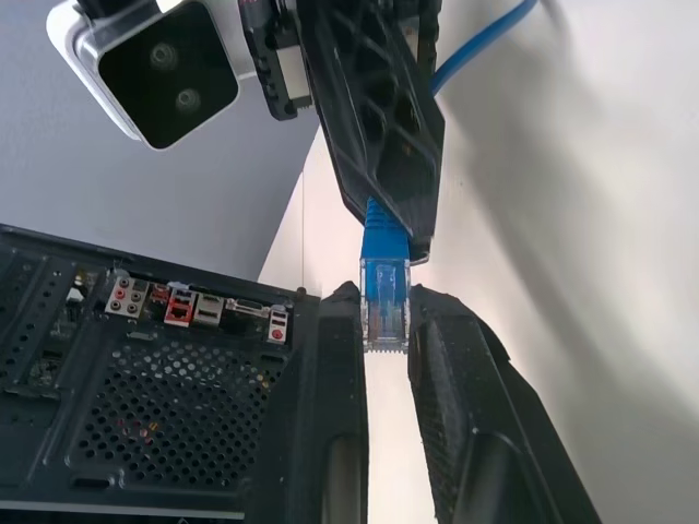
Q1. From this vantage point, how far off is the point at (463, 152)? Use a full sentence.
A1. The point at (463, 152) has a depth from the camera of 22.2 centimetres.

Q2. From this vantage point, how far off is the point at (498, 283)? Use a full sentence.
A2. The point at (498, 283) has a depth from the camera of 17.3 centimetres.

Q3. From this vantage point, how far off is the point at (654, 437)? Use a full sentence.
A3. The point at (654, 437) has a depth from the camera of 10.6 centimetres.

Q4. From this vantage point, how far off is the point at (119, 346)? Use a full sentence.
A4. The point at (119, 346) has a depth from the camera of 29.6 centimetres.

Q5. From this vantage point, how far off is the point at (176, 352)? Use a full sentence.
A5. The point at (176, 352) has a depth from the camera of 31.0 centimetres.

